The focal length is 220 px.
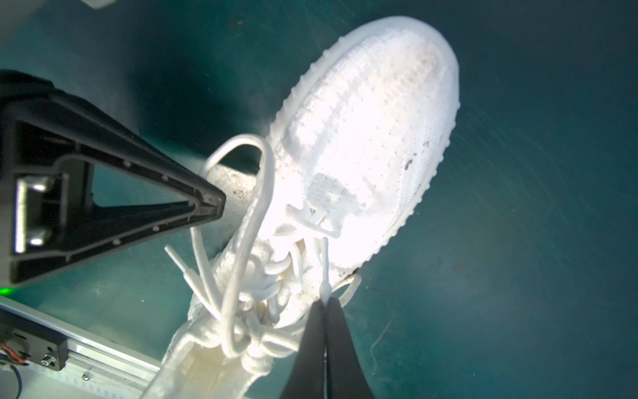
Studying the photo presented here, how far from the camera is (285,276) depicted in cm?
12.1

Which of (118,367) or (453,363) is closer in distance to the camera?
(453,363)

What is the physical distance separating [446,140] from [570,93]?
2.67 inches

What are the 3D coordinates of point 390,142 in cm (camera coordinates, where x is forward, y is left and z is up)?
(10.5, -3.2, 1.8)

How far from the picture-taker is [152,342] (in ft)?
0.833

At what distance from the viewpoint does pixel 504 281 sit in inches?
6.42

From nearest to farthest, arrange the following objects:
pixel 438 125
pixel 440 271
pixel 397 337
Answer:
1. pixel 438 125
2. pixel 440 271
3. pixel 397 337

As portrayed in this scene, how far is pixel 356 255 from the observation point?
128 millimetres

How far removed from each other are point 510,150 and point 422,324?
0.147m

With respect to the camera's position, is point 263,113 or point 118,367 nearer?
point 263,113

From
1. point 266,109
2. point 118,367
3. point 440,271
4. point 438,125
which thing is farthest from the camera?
point 118,367

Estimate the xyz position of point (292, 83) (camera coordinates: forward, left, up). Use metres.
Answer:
(0.123, 0.016, 0.051)

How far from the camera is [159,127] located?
14.4 cm

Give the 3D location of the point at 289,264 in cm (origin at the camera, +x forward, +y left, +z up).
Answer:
(11.9, 1.7, -4.0)

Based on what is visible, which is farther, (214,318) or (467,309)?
(467,309)

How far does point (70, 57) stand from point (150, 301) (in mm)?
202

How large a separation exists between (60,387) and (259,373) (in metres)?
0.439

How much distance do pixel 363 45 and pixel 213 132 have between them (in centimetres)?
10.1

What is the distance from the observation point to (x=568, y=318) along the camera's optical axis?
171 mm

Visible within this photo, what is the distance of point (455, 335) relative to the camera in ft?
0.633

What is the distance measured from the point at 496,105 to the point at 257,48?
0.129 metres

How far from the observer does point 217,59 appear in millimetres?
122

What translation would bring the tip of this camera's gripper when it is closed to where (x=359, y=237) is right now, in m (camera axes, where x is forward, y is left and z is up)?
(0.027, -0.022, 0.023)

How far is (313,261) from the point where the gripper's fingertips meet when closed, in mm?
26

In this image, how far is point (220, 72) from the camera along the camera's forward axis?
12.5 cm

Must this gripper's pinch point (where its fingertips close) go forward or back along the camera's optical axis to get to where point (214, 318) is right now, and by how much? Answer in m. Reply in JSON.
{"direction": "forward", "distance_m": 0.018}

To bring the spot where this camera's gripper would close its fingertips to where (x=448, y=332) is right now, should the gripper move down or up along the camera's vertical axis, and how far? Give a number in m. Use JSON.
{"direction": "down", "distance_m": 0.069}
